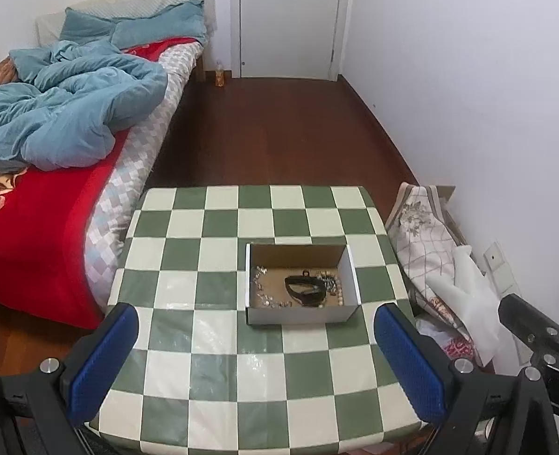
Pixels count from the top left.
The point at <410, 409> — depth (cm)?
Roughly 37.5 cm.

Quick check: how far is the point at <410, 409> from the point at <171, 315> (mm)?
Roughly 448 mm in a straight line.

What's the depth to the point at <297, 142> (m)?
Depth: 1.609 m.

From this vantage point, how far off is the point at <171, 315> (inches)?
The depth is 18.0 in.

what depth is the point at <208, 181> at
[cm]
Maybe 134.2 cm.

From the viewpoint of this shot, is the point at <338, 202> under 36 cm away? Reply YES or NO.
NO.

